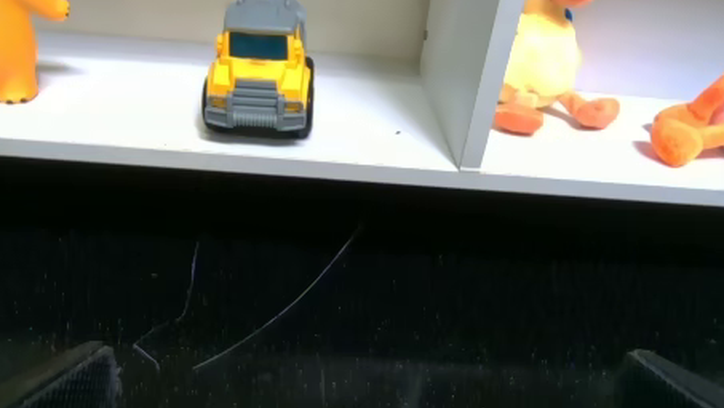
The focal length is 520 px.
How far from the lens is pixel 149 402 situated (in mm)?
255

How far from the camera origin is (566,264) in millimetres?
406

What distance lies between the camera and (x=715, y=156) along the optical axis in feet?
1.211

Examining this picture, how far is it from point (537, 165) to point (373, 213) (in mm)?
144

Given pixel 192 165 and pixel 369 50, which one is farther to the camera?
pixel 369 50

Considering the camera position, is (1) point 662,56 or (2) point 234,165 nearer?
(2) point 234,165

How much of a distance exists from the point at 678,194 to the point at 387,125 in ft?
0.612

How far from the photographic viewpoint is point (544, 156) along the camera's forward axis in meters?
0.347

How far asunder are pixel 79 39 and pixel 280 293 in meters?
0.279

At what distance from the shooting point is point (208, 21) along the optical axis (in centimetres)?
43.6

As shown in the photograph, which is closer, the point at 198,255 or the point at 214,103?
the point at 214,103

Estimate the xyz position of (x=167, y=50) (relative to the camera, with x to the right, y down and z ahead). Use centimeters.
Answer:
(-16.1, -12.6, 42.1)

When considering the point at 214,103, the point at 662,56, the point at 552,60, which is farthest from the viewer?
the point at 662,56

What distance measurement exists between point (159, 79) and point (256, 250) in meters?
0.143

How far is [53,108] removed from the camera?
0.314 m

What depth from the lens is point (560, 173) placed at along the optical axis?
327mm

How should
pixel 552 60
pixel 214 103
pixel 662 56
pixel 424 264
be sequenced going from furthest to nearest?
pixel 662 56 > pixel 424 264 > pixel 552 60 > pixel 214 103

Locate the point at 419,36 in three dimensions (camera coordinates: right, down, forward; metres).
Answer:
(0.049, -0.144, 0.455)

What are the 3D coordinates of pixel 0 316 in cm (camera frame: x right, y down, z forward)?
(-21.2, 6.6, 28.8)

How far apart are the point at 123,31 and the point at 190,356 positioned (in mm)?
298

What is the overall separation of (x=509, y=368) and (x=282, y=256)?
168 millimetres

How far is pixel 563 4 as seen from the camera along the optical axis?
347 mm

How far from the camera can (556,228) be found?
0.447 metres
